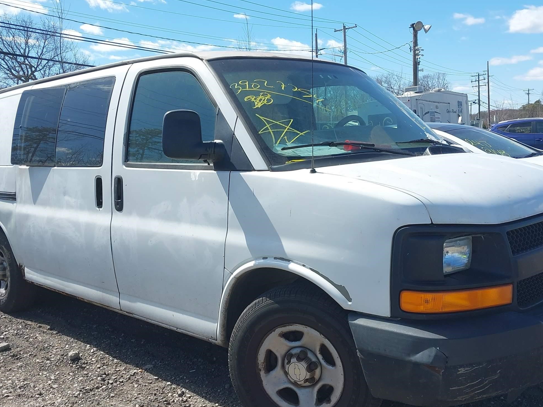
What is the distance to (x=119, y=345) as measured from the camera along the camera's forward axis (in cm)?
434

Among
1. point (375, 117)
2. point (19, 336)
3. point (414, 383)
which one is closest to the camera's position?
point (414, 383)

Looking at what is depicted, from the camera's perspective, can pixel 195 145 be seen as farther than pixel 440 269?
Yes

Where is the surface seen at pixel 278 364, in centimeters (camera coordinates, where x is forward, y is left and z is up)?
(280, -4, -83)

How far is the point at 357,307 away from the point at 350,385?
0.39 m

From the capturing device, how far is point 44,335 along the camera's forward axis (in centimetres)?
466

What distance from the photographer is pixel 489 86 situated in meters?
77.0

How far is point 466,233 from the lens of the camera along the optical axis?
7.83 feet

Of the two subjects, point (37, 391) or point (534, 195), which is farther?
point (37, 391)

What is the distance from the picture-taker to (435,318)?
235 centimetres

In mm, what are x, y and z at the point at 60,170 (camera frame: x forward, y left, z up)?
(4155, 1591, 248)

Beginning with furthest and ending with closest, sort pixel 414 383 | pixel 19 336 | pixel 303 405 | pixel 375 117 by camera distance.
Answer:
pixel 19 336, pixel 375 117, pixel 303 405, pixel 414 383

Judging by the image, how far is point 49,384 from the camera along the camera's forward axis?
3.68 meters

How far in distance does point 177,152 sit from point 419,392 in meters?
1.66

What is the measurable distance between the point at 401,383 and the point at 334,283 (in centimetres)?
52

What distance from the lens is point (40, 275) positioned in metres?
4.47

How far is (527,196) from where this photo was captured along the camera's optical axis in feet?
8.88

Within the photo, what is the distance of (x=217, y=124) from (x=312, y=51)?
120cm

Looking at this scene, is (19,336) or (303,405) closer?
(303,405)

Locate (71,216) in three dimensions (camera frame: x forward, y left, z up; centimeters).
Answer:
(401, 146, -10)

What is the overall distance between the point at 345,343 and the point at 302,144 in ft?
3.64

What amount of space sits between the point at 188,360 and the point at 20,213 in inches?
76.7

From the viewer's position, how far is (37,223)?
14.4 ft
